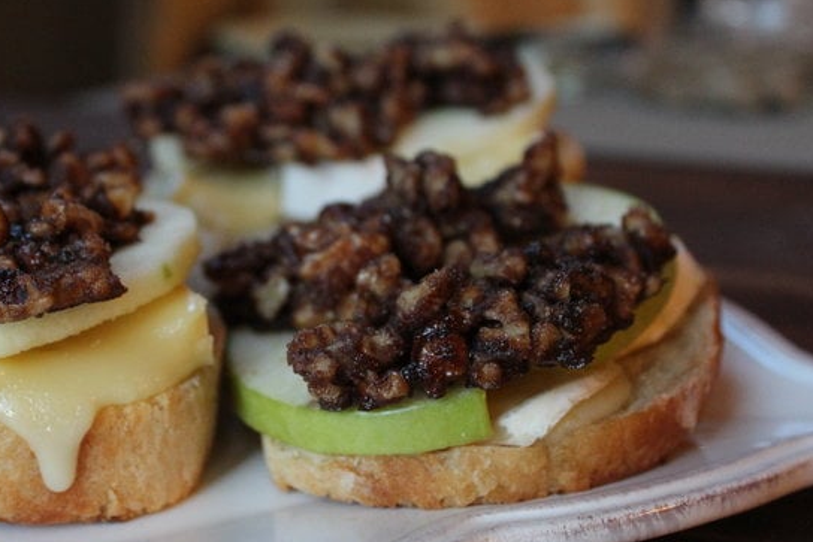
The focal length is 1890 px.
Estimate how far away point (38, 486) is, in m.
0.277
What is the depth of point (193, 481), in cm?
28.9
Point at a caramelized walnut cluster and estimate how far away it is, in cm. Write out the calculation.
Location: (444, 284)
Opposite edges: (220, 306), (673, 253)
Apparent size = √((673 − 220)² + (306 − 253)²) = 456 px
True size ≈ 6.9 cm
Distance from the camera = focal length × true size / apparent size = 1890 × 6.9 / 456 = 28.6 cm
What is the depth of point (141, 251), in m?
0.287
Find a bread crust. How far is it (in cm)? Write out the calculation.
Location: (555, 453)
Opposite edges: (277, 484), (712, 385)
Apparent size = √((712 − 277)² + (484 − 385)²) = 446 px
True size ≈ 6.6 cm
Distance from the camera = focal length × true size / apparent size = 1890 × 6.6 / 446 = 28.0 cm
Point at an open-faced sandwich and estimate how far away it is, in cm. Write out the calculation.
Location: (467, 338)
Opposite edges: (229, 351), (718, 324)
Apparent size = √((718 − 229)² + (351 − 324)²) = 490 px
True size ≈ 7.3 cm
Distance from the camera = focal length × true size / apparent size = 1890 × 7.3 / 490 = 28.2 cm
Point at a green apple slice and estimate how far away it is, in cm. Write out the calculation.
Location: (344, 427)
Opposite edges: (233, 382), (487, 436)
Apparent size = √((487 − 233)² + (436 − 382)²) = 260 px
True size ≈ 3.8 cm
Distance from the camera = focal length × true size / apparent size = 1890 × 3.8 / 260 = 27.6 cm
